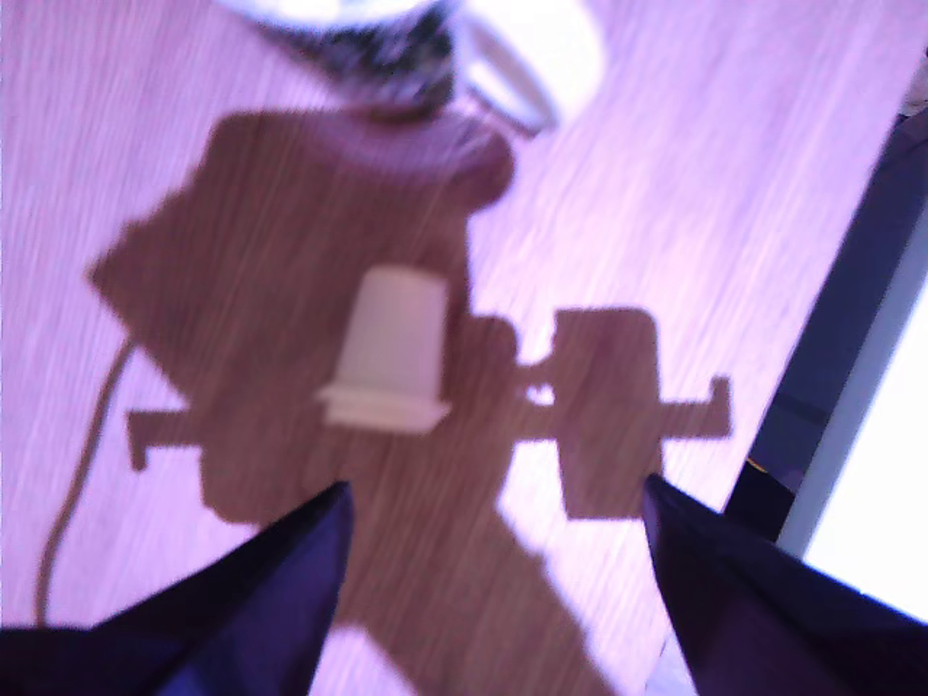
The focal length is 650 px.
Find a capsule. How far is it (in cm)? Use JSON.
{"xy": [387, 353], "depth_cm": 20.6}
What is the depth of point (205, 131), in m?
0.205
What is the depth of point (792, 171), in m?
0.197
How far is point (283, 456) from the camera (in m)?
0.210
